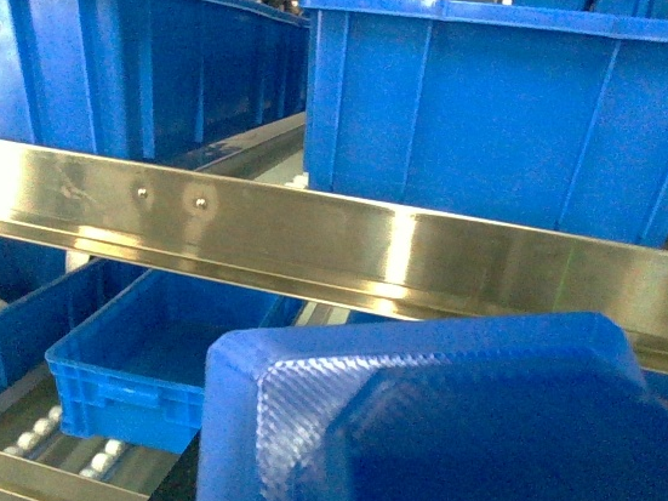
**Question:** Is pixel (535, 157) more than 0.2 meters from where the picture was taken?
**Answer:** Yes

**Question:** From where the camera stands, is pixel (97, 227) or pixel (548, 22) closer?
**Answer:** Pixel (548, 22)

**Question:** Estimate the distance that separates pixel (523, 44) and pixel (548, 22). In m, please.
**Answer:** 0.022 meters

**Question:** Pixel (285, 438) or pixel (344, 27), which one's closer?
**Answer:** Pixel (285, 438)

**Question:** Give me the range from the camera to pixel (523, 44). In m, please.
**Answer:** 0.370 meters

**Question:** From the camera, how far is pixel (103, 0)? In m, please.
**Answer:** 0.402 meters

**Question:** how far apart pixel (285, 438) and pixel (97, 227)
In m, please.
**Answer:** 0.435 meters

